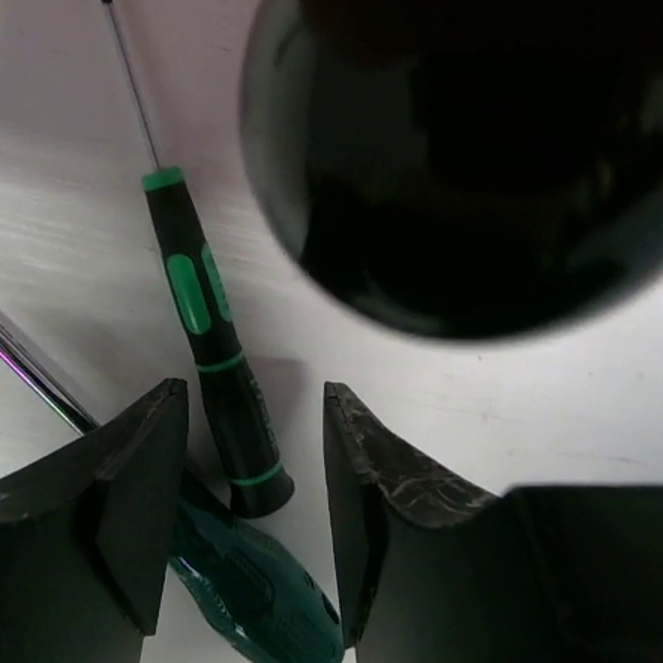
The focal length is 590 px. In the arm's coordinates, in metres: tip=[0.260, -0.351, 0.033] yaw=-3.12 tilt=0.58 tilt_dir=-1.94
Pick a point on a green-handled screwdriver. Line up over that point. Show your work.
Green-handled screwdriver: pixel (236, 414)
Where the gripper would land: (247, 379)
Error right in the picture ≈ -0.003 m
Error up in the picture ≈ -0.009 m
Picture right, in the arm's axes = (cos(yaw), sin(yaw)) = (cos(-3.12), sin(-3.12)) = (-1.000, -0.022)
Picture up, in the arm's axes = (-sin(yaw), cos(yaw)) = (0.022, -1.000)
Move = error right · picture right + error up · picture up = -0.003 · (-1.000, -0.022) + (-0.009) · (0.022, -1.000) = (0.003, 0.009) m
Target = tip + move = (0.260, -0.351) + (0.003, 0.009) = (0.263, -0.342) m
Length of the move = √(0.003² + 0.009²) = 0.009 m
Lined up before moving (within 0.02 m)? 0.009 < 0.02, so yes
